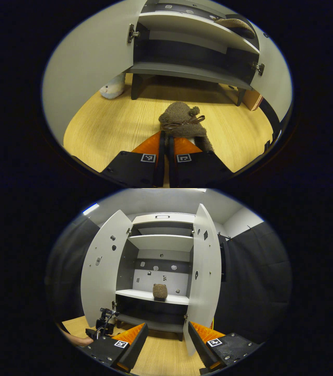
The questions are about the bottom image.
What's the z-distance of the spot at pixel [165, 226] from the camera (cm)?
The spot at pixel [165, 226] sits about 49.1 centimetres away.
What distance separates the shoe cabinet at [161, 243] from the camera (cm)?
Roughly 56.4 centimetres from the viewpoint.
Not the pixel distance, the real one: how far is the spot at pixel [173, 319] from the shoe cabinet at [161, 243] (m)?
About 0.649 metres.
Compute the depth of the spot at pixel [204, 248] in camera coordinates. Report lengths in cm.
25.3 centimetres, roughly.
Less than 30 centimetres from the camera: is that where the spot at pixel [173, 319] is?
no
